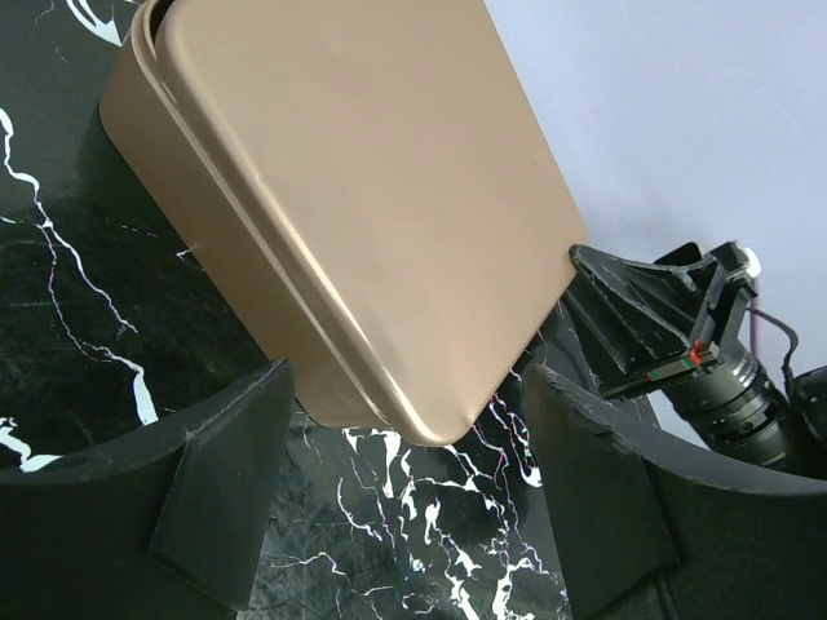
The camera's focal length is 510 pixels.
Would the gripper still be short of the brown box at (345, 155) after advancing 0.2 meters in the direction it points? Yes or no?
no
The brown box at (345, 155), relative to the gripper: left side or right side? Answer in a sentence.
The brown box at (345, 155) is positioned to the gripper's left.
